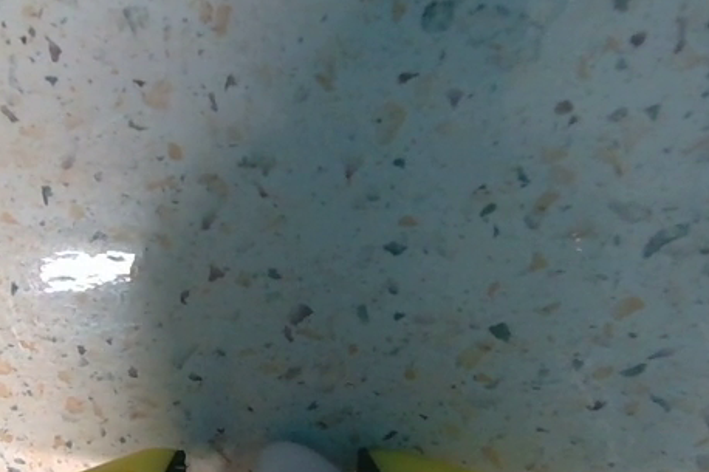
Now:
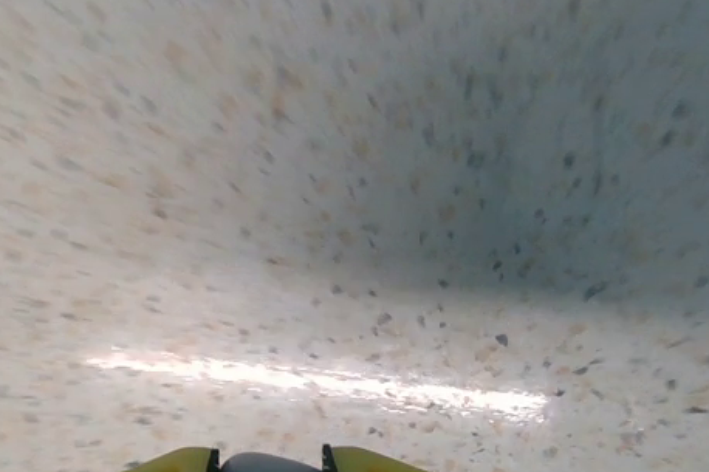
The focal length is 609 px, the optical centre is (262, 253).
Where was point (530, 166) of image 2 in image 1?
[545, 15]
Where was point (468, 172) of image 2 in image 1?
[424, 40]
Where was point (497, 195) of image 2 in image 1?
[483, 81]
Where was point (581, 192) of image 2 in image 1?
[645, 58]
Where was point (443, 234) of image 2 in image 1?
[387, 163]
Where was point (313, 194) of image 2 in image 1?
[145, 112]
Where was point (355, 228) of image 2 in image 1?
[228, 167]
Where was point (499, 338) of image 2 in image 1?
[495, 330]
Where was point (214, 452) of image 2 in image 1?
on the gripper
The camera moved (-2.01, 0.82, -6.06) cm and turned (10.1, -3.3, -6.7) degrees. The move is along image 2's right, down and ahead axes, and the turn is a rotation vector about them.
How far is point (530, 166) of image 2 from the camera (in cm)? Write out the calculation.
Match in image 1: (545, 15)
Lens distortion: small
Corrected for the turn = (545, 15) rotated by (-10.1, 3.3, 6.7) degrees = (594, 162)
Disparity in x = 594 - 530 = 64 px
Pixels from centre = 594 - 262 = 332 px
Depth = (focal length * move right - pixels from centre * move ahead) / disparity = (609 * (-2.01) - 332 * (-6.06)) / 64 = (-1224.09 - (-2011.92)) / 64 = 787.83 / 64 = 12.3 cm
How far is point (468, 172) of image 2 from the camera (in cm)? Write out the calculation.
Match in image 1: (424, 40)
Lens distortion: small
Corrected for the turn = (424, 40) rotated by (-10.1, 3.3, 6.7) degrees = (472, 173)
Disparity in x = 472 - 468 = 4 px, too small to triangulate
Estimated depth: about 12.7 cm
